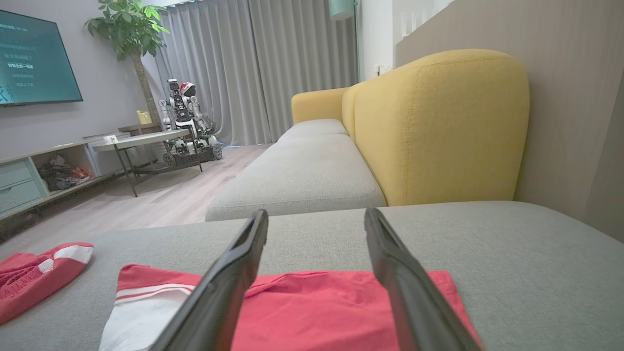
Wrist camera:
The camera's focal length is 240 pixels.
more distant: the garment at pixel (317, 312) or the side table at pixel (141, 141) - The side table.
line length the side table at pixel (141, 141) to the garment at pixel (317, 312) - 2.29 meters.
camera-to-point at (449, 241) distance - 0.36 meters.
